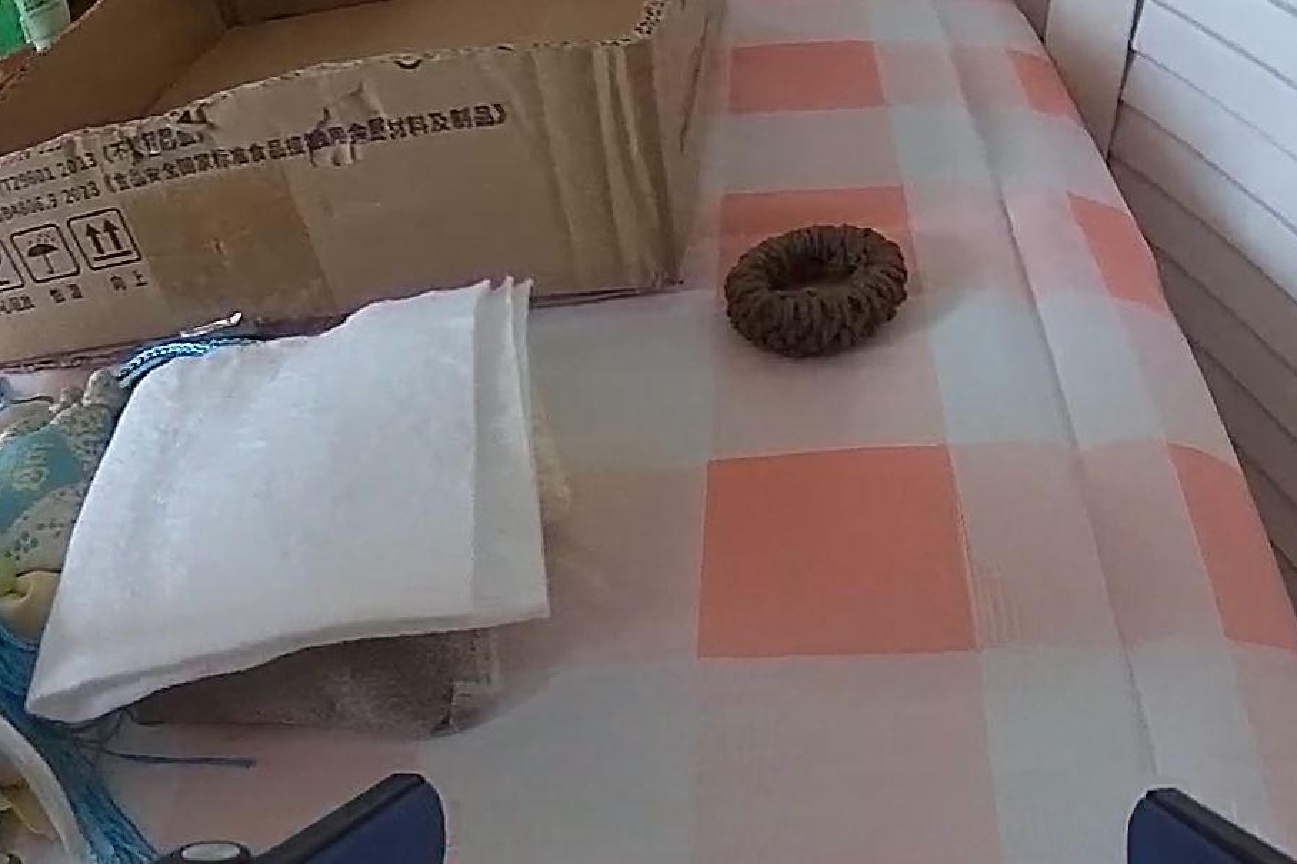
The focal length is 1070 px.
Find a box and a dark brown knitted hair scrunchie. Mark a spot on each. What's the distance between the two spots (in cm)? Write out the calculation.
Box: at (329, 103), depth ≈ 22.6 cm
Dark brown knitted hair scrunchie: at (813, 290), depth ≈ 26.3 cm
Difference across the image ≈ 12.6 cm
Depth difference = 26.3 - 22.6 = 3.7 cm
Distance = √(difference across the image² + depth difference²) = √(12.6² + 3.7²) = 13.1 cm
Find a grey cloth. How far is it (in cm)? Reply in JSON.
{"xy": [393, 684], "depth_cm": 20.0}
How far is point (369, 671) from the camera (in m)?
0.199
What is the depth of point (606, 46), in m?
0.221
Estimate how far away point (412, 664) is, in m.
0.201
